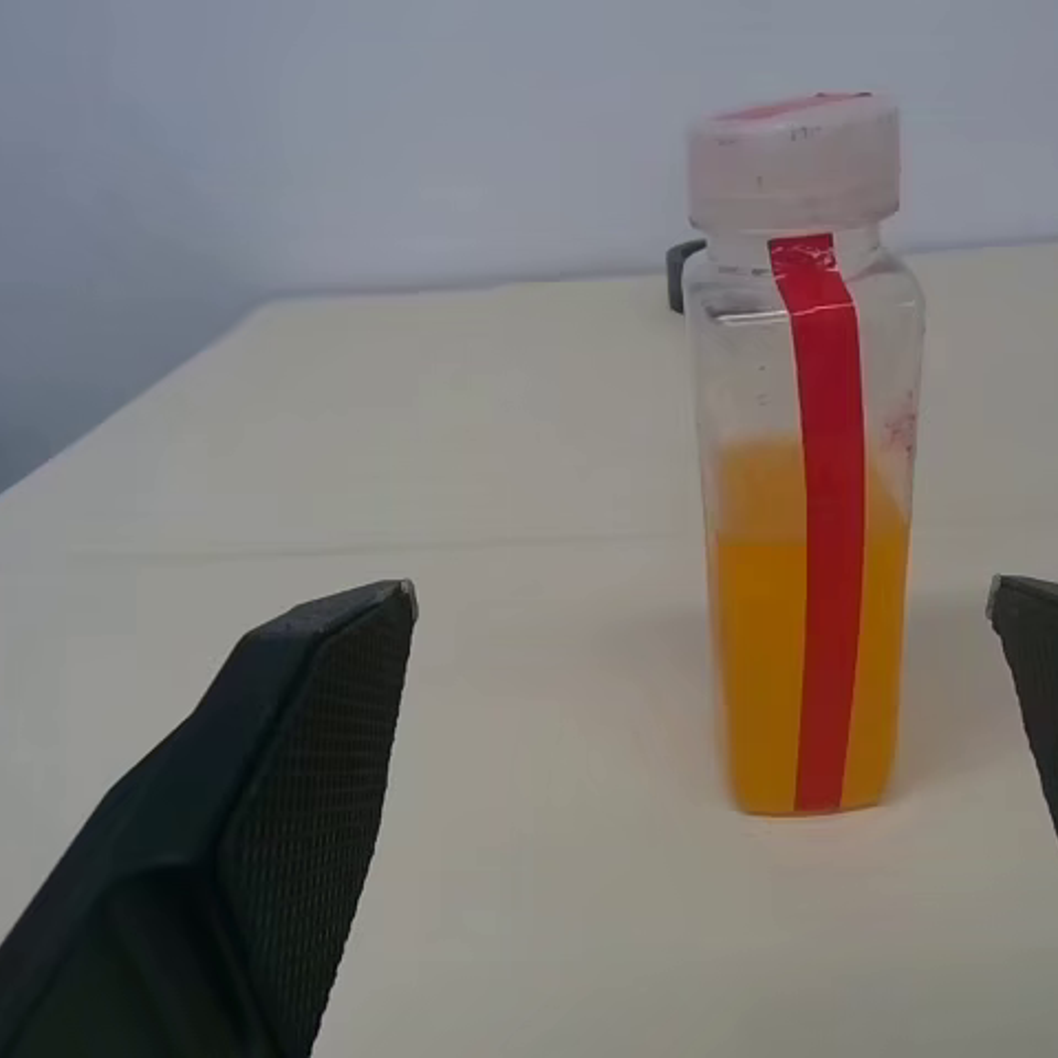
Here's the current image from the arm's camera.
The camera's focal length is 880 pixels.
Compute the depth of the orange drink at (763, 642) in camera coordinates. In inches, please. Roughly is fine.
7 inches

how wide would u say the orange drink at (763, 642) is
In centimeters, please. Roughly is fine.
4 centimeters

